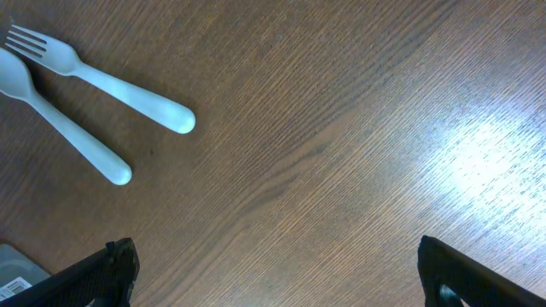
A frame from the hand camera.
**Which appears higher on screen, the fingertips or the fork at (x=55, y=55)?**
the fork at (x=55, y=55)

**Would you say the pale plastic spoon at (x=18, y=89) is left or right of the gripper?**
left

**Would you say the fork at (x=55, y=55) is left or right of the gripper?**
left

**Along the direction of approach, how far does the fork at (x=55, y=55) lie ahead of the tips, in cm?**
approx. 16.3 cm

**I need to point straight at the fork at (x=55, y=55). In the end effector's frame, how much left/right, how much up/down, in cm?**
17.6 cm to the left / 5.0 cm up

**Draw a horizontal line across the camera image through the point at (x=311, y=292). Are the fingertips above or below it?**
above

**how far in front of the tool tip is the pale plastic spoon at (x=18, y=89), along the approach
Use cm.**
approx. 15.7 cm

